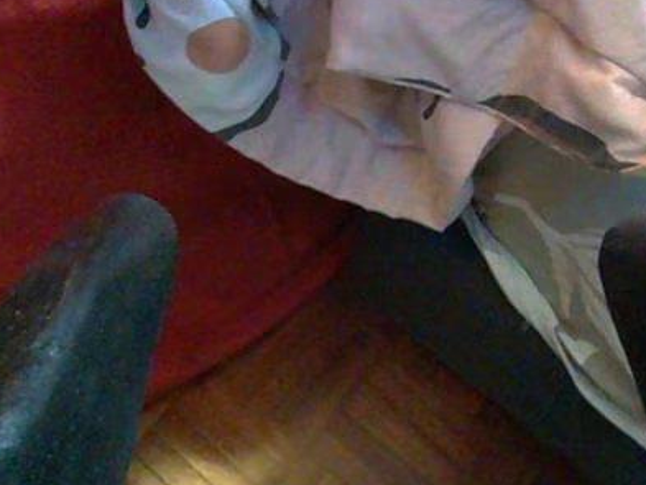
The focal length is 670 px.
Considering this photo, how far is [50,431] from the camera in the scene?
0.063 meters

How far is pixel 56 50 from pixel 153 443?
1.369 ft

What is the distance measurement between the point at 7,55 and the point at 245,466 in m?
0.437

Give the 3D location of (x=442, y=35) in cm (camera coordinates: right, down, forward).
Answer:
(4.8, -8.4, 26.1)

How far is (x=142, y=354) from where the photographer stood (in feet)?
0.286

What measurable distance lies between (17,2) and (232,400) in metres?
0.443

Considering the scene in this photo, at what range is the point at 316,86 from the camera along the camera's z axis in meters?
0.329

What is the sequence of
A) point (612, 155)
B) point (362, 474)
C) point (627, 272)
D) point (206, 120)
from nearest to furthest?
1. point (627, 272)
2. point (612, 155)
3. point (206, 120)
4. point (362, 474)

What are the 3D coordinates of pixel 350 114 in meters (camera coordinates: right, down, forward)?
(0.014, -0.066, 0.336)

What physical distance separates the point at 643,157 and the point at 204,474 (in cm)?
48.6

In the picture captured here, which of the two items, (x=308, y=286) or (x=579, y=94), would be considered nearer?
(x=579, y=94)

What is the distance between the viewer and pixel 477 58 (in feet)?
0.869

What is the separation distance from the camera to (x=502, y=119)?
0.280 meters

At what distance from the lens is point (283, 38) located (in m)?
0.313

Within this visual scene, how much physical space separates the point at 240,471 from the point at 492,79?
448 millimetres

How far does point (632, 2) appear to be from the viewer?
223mm

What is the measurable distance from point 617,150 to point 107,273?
0.209 meters

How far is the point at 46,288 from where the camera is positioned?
0.072 metres

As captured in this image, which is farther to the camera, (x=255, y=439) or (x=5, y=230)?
(x=255, y=439)

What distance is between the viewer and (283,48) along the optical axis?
312mm

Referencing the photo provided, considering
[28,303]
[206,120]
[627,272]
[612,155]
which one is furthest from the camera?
[206,120]

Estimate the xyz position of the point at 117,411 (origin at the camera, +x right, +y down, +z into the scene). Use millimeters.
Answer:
(-24, 20, 79)

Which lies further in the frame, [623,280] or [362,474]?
[362,474]
